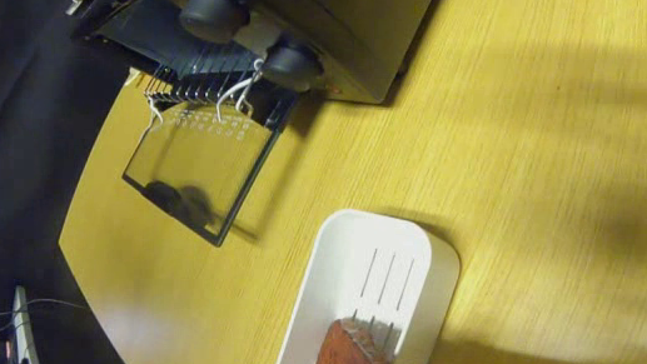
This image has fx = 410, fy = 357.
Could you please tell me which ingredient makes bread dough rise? Usually yeast.
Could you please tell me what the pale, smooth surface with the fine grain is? It is a wooden table or counter.
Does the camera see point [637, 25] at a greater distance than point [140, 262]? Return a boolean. false
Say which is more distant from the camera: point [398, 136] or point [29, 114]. point [29, 114]
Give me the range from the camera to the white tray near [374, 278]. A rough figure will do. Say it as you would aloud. twenty-five centimetres
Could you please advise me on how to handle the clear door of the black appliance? Hold it by its edge and move it gently, making sure it has cooled first.
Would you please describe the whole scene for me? A black appliance with dark knobs and an open, see-through door stands on a light wooden table. Nearby is a white container with slots in it, holding something reddish-orange. The area beyond the table's edge is dark.
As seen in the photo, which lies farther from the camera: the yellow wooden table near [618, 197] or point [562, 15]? point [562, 15]
